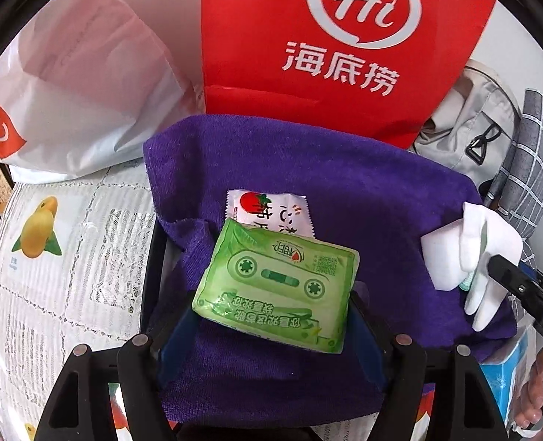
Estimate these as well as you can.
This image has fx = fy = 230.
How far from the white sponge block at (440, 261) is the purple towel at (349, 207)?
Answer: 9 cm or so.
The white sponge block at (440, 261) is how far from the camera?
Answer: 15 cm, roughly.
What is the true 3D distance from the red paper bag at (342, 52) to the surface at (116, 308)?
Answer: Approximately 25 cm.
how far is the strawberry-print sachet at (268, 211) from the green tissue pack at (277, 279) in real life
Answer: It comes to 7 cm.
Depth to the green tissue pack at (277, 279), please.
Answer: I'd estimate 10 cm.
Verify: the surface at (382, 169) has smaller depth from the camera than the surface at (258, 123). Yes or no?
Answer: No
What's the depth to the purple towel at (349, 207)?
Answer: About 19 cm.
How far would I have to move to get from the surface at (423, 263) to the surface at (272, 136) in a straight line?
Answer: About 17 cm.
